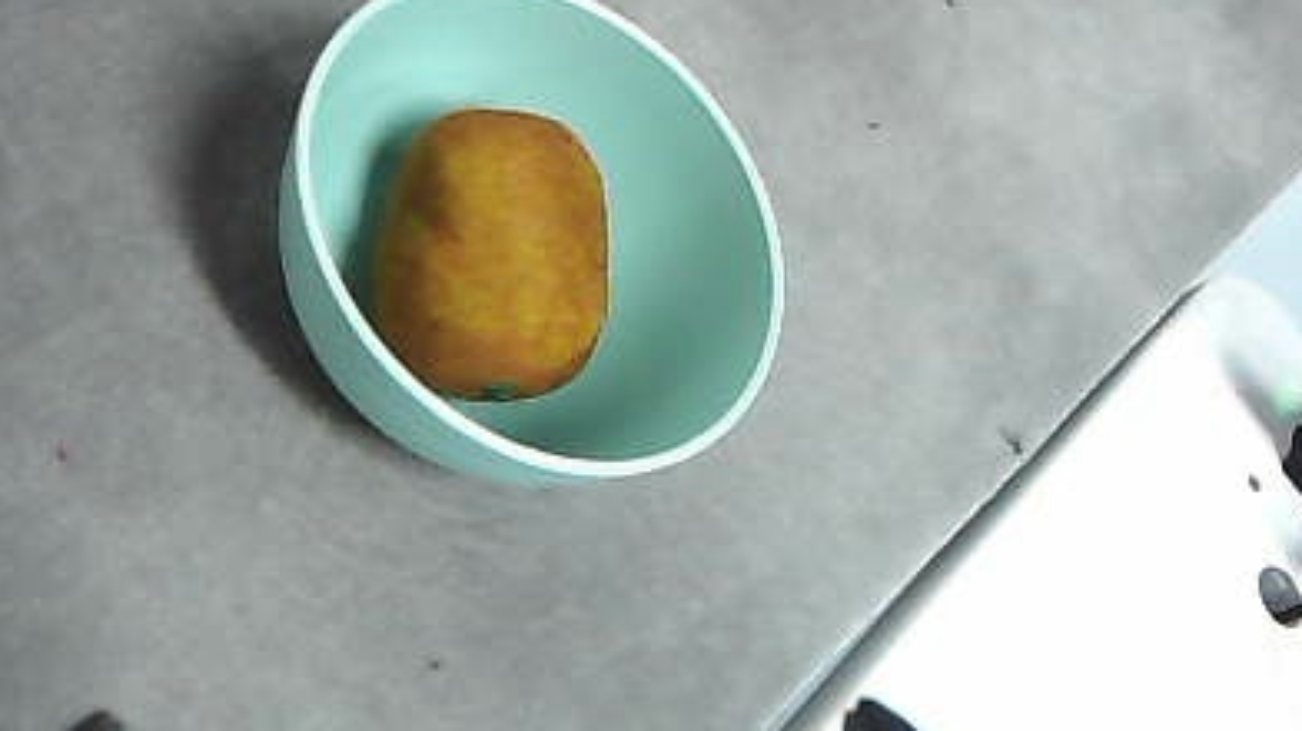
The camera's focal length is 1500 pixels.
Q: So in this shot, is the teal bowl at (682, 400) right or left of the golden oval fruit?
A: Right.
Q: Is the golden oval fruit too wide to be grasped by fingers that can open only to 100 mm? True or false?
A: False.
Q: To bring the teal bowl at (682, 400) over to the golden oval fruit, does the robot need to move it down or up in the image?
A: Up.
